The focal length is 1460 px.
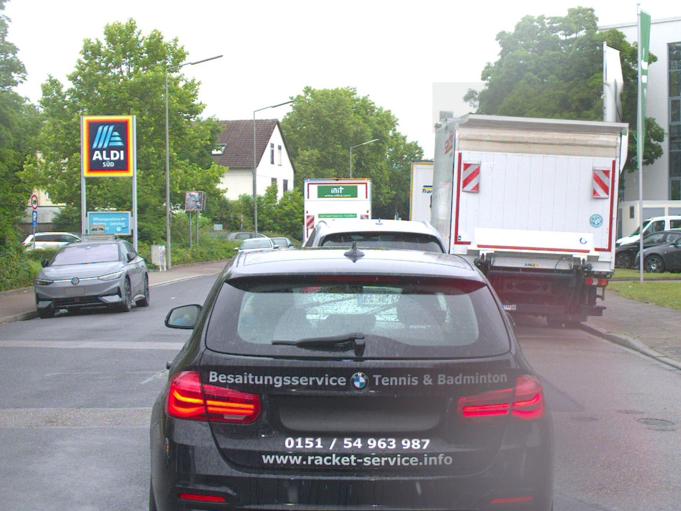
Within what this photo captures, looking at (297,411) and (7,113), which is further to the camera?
(7,113)

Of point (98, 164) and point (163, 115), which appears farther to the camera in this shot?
point (163, 115)

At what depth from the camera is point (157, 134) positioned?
6906cm

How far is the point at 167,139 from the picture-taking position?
71.0 meters

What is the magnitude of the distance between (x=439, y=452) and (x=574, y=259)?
16.9m

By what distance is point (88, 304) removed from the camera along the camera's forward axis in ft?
96.1

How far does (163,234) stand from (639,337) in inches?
1818

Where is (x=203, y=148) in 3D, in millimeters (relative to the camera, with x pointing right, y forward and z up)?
(-6728, 71569, 5198)

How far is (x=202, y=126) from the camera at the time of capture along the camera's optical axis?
69918 mm

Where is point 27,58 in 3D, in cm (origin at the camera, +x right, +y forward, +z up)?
(-907, 4225, 567)

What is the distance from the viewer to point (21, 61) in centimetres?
4198

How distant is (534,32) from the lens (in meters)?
78.3

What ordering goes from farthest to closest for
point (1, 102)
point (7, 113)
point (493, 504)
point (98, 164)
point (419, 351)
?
point (98, 164) > point (7, 113) > point (1, 102) > point (419, 351) > point (493, 504)

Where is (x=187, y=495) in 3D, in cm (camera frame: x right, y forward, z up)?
(-59, 565, -92)

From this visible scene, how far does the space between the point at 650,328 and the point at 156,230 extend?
143 feet

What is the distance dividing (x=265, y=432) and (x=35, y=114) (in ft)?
123

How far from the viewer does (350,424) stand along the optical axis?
18.6 ft

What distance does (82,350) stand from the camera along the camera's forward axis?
62.1ft

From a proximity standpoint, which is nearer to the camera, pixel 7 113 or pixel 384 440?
pixel 384 440

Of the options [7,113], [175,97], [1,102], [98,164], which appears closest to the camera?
[1,102]

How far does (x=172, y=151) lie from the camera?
229ft

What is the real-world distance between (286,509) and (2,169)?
1223 inches

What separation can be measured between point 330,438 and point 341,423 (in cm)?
9
